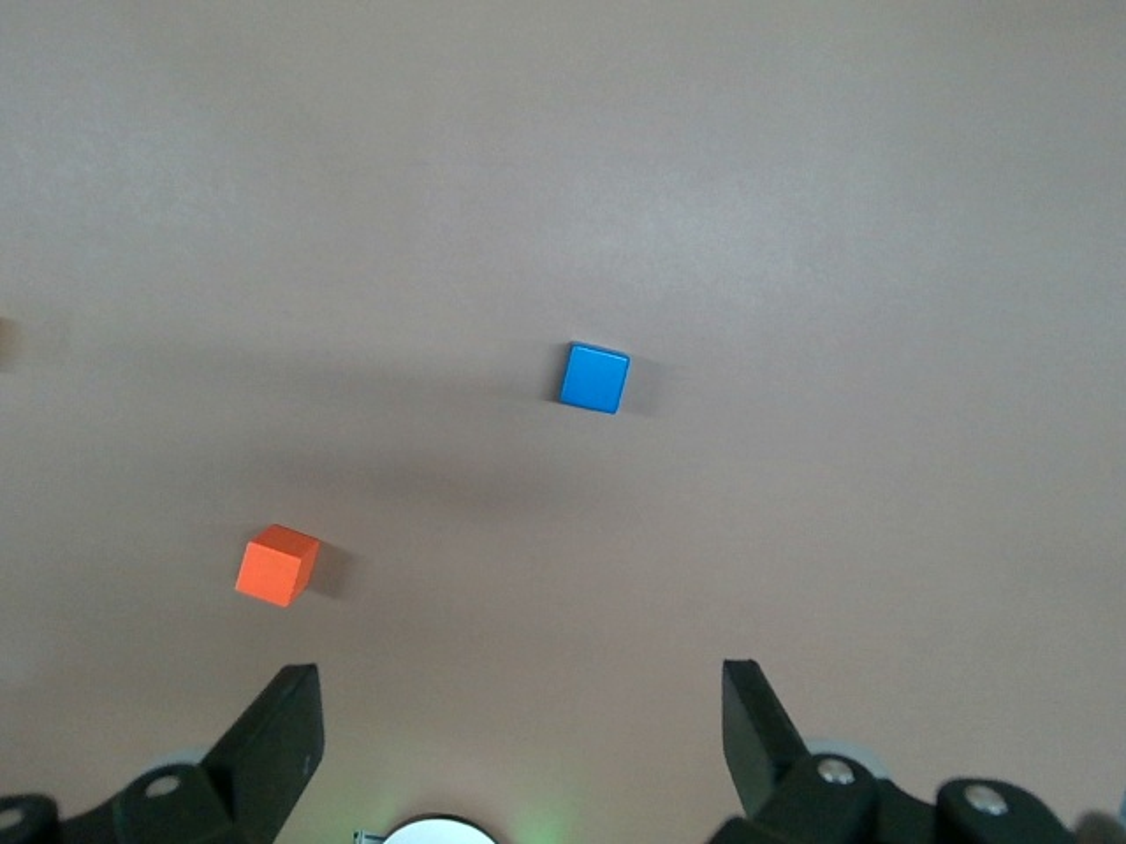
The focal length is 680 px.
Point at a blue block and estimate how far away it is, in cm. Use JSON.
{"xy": [595, 370], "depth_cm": 57.0}
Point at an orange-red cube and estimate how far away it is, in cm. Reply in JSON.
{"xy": [278, 558], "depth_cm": 60.3}
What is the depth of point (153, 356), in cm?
62.1
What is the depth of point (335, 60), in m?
0.568
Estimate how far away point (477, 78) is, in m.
0.569
